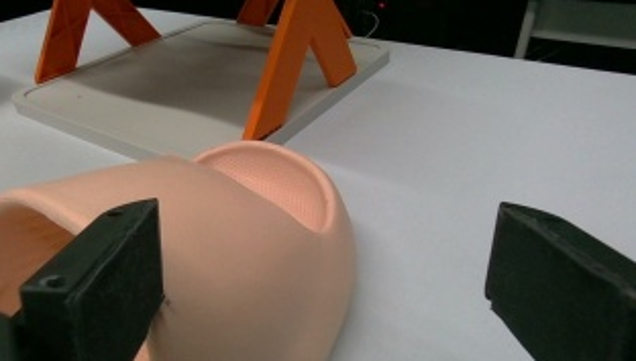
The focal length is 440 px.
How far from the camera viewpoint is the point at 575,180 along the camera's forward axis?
264 millimetres

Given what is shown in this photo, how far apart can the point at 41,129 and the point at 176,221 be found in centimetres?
28.5

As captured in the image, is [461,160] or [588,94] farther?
[588,94]

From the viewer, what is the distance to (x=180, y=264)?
0.10 meters

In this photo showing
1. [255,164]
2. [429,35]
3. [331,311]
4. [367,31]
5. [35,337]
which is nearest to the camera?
[35,337]

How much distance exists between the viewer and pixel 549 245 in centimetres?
8.1

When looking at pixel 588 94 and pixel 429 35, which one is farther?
pixel 429 35

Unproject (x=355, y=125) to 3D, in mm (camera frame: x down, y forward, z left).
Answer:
(-39, 322, -26)

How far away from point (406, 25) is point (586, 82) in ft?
5.30

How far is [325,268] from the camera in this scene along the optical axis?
6.28 inches

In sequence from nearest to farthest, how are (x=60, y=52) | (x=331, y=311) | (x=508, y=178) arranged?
(x=331, y=311) < (x=508, y=178) < (x=60, y=52)

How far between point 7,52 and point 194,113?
330 mm

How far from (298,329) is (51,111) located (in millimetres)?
297

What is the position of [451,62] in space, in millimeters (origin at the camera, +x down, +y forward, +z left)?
(-109, 425, -122)

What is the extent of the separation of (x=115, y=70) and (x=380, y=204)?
0.29 m

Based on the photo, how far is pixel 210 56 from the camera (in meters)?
0.43

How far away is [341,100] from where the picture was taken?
35.8cm

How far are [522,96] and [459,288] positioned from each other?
8.69 inches

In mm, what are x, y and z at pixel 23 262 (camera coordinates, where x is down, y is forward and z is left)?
(27, 135, 96)

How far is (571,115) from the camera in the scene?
0.33 m

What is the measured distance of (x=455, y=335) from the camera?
17.6 cm

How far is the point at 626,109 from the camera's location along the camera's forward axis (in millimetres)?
339

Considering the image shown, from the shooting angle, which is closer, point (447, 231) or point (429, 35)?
point (447, 231)
